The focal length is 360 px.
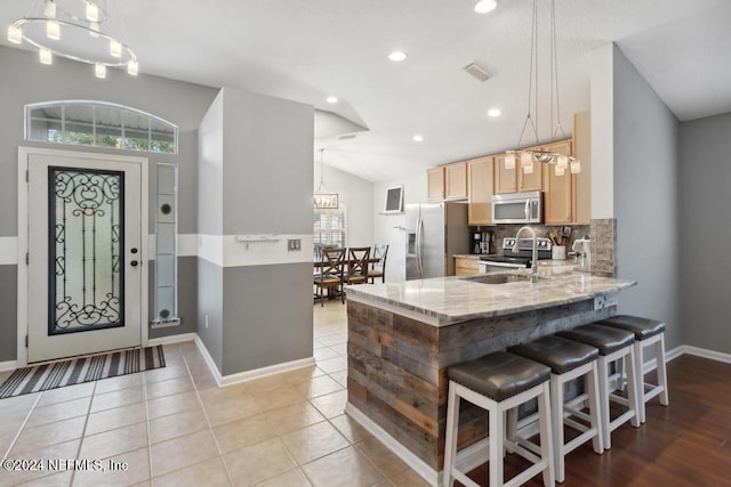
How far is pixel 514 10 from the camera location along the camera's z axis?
2.64 metres

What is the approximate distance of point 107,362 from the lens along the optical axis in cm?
342

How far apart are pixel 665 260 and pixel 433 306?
9.99ft

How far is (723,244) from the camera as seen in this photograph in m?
3.46

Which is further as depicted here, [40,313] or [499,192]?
[499,192]

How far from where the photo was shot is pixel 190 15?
9.28 ft

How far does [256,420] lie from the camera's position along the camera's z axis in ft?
7.93

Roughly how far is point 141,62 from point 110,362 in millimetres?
2946

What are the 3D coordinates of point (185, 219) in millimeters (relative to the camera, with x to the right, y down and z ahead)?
(-2023, -270, 4035)

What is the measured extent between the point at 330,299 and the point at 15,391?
13.8 feet

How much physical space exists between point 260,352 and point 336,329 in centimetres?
156

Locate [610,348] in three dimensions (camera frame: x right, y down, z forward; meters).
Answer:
(1.45, 0.62, 2.12)

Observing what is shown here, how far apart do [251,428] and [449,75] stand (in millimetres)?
3526

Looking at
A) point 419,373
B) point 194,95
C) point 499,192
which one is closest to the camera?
point 419,373

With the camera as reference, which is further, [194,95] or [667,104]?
[194,95]

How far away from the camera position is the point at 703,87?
3.11m

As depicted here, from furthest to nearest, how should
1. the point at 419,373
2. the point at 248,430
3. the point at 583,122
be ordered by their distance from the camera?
the point at 583,122
the point at 248,430
the point at 419,373

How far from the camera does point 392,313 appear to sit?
206 centimetres

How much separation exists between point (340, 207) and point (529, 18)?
5484mm

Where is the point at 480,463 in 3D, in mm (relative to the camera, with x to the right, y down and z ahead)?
(617, 1185, 1929)

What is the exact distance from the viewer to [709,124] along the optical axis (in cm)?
352

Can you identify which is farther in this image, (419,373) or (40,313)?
(40,313)

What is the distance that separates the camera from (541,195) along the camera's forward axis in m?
4.50
